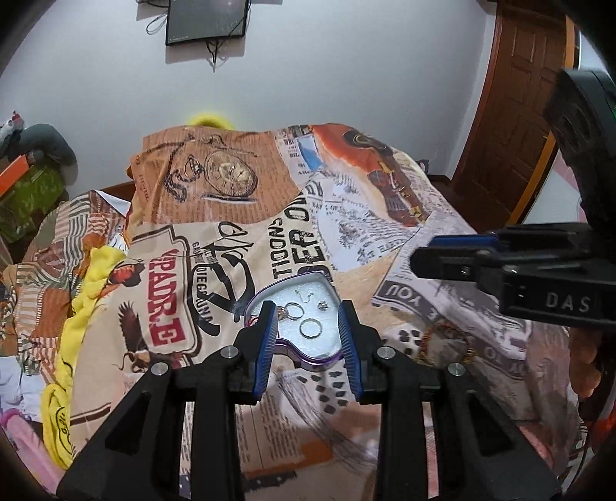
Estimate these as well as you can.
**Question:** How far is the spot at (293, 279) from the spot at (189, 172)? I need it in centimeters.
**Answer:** About 34 cm.

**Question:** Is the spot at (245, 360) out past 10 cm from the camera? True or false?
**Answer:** False.

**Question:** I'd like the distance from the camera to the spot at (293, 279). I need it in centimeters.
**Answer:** About 25 cm.

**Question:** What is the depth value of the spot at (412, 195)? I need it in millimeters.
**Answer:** About 502 mm.

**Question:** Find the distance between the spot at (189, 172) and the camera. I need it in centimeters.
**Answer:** About 42 cm.

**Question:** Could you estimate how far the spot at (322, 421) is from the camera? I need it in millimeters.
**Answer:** About 166 mm.

